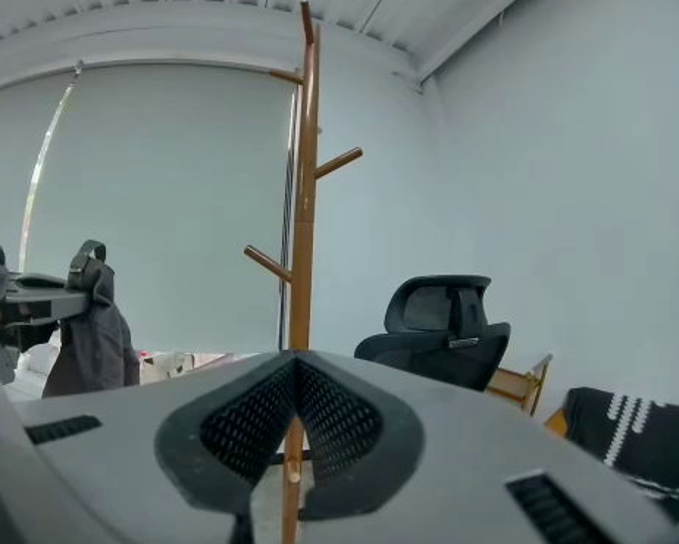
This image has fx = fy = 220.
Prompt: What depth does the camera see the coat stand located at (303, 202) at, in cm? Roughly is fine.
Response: Close to 33 centimetres.

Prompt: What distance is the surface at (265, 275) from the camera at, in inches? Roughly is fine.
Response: Its depth is about 52 inches.

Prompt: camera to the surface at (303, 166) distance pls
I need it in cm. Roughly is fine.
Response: About 33 centimetres from the camera.

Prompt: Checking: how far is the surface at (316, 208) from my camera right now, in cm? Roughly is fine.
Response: The surface at (316, 208) sits about 116 centimetres away.

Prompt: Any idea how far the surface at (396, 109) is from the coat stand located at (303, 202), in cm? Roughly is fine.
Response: About 162 centimetres apart.

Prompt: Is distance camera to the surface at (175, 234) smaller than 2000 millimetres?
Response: yes

